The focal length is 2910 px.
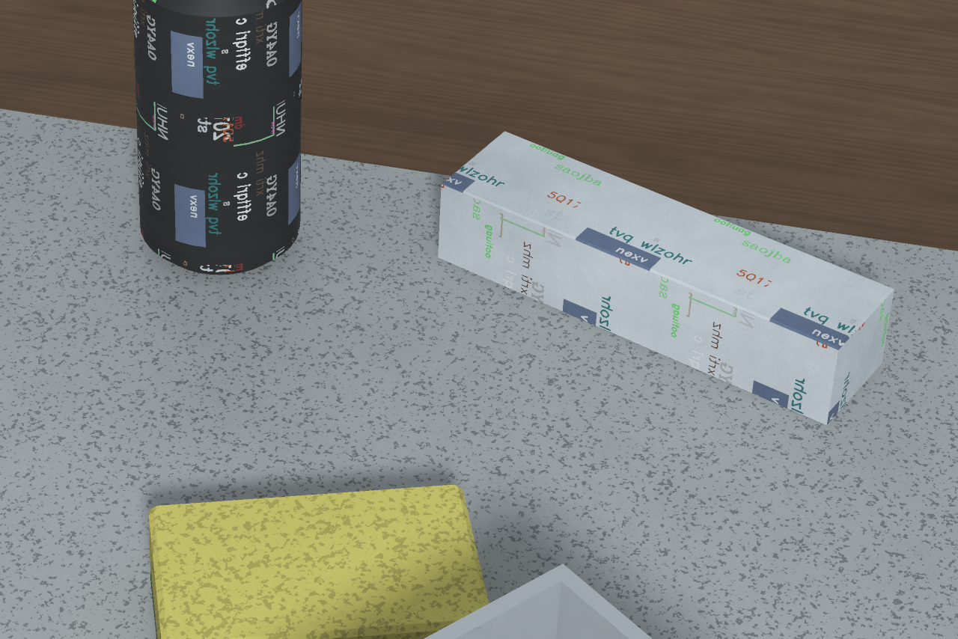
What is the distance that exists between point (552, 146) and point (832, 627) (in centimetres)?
153.7

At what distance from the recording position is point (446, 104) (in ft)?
8.528

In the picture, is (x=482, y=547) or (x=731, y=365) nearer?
(x=482, y=547)

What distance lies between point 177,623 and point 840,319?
0.975 feet

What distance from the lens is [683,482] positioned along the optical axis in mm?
1100

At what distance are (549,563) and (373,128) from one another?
1530mm

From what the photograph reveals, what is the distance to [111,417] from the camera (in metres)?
1.114

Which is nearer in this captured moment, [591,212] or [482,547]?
[482,547]

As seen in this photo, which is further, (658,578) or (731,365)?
(731,365)

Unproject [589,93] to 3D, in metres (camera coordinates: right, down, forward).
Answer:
(0.099, -0.204, 2.624)

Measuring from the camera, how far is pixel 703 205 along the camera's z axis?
8.186 feet

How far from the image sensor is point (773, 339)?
1122 millimetres

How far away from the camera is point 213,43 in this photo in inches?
43.80

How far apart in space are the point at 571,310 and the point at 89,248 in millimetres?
201

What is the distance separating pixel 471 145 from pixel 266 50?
143.0 cm

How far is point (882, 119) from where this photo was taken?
2.612m

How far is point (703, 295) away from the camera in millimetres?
1131

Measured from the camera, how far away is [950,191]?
252.8 cm

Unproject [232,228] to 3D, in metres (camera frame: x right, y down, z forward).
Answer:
(-0.099, -0.036, 1.167)

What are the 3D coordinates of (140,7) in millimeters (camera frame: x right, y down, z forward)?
(-130, -120, 1122)

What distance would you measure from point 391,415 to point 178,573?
0.152 meters
